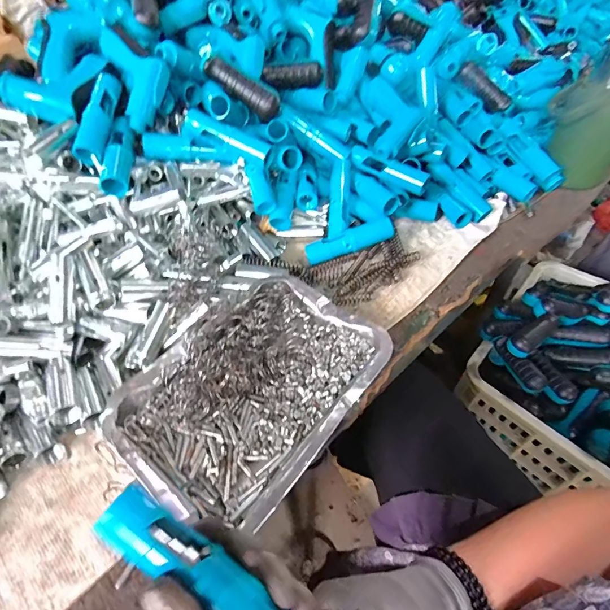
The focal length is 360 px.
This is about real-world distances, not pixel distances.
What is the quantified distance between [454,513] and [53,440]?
1.361 feet

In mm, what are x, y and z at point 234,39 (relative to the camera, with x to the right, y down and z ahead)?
(-99, -372, 506)

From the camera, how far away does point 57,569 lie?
0.278 metres

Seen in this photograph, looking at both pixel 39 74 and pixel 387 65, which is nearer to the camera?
pixel 39 74

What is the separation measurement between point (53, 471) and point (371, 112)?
0.620 metres

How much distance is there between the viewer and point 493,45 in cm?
56.6

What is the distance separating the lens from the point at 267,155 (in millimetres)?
453

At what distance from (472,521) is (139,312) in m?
0.430

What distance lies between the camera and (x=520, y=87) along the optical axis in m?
0.617

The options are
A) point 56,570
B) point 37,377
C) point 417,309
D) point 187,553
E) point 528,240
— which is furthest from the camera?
point 528,240

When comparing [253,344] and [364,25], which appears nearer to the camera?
[253,344]

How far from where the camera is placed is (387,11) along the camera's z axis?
0.588 m

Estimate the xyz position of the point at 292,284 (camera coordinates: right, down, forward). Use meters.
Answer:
(-0.015, -0.024, 0.436)

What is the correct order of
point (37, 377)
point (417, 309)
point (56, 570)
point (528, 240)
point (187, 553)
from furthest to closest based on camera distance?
point (528, 240) > point (417, 309) > point (37, 377) > point (56, 570) > point (187, 553)

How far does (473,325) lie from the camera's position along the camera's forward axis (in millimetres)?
879

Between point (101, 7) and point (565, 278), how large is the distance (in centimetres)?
100.5

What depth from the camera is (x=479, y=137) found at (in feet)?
1.884

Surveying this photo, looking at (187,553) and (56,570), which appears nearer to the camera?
(187,553)

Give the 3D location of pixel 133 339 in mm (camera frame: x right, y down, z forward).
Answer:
(-191, 39, 401)

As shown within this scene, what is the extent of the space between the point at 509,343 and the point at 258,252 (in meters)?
0.418

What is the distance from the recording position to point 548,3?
3.199 feet

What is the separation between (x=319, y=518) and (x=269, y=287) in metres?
0.627

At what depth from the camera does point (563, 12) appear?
0.971m
